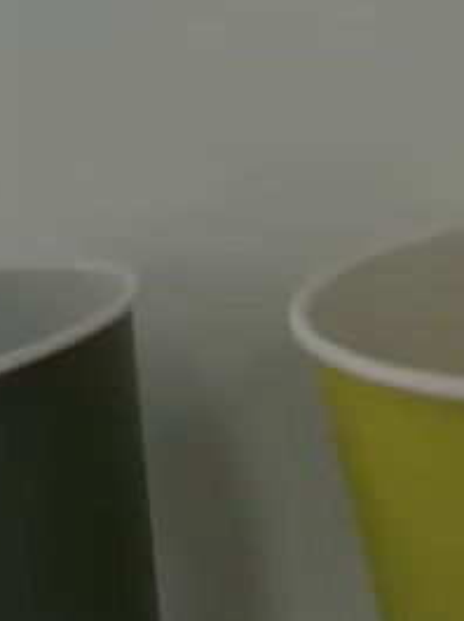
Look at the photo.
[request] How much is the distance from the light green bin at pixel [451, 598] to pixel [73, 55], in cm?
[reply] I get 30.4 centimeters.
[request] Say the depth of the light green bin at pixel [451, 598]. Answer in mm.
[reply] I'd estimate 244 millimeters.
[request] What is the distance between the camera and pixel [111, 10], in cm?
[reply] 41.9 centimeters.
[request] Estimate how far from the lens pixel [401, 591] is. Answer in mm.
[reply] 264 millimeters, roughly.
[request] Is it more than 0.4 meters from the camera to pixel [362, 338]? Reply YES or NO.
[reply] NO.
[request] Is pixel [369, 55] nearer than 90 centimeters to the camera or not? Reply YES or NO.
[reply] YES.
